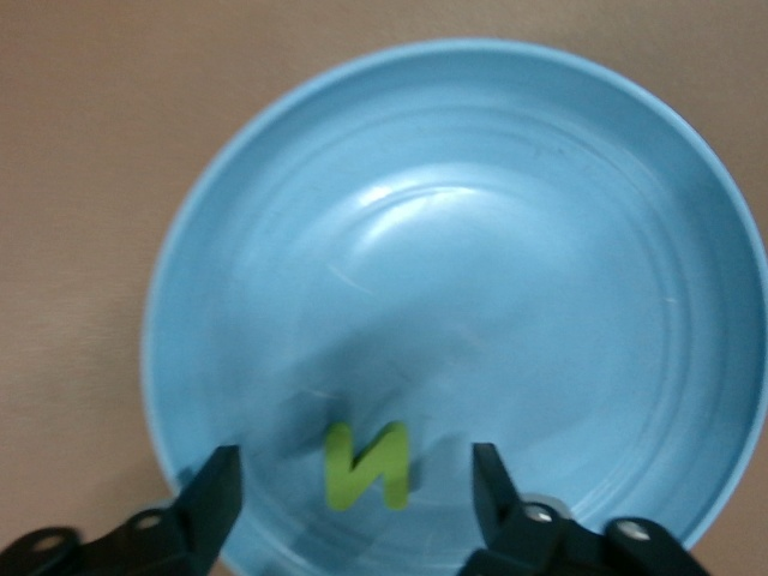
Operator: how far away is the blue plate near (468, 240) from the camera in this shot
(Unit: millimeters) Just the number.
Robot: 158
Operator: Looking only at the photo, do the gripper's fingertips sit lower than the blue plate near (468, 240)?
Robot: yes
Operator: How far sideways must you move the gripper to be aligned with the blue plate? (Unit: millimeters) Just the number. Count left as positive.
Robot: -39
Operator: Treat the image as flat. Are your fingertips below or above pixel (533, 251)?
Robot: below
